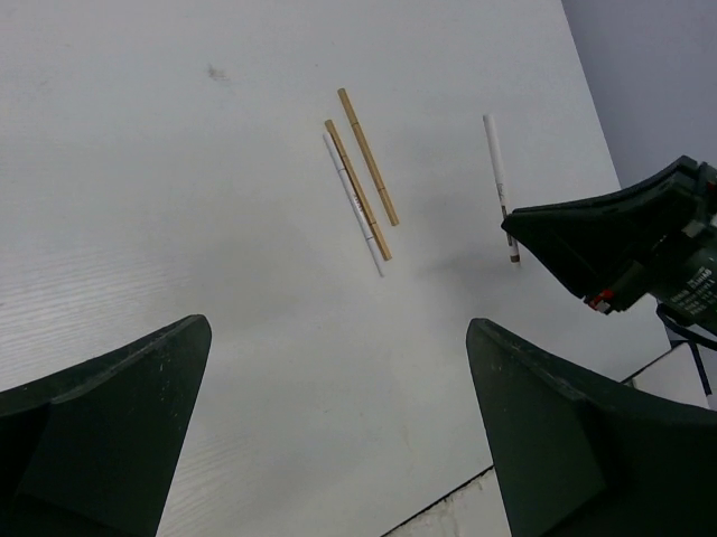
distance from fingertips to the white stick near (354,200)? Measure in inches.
The separation between the fingertips and the white stick near (354,200) measures 11.7 in.
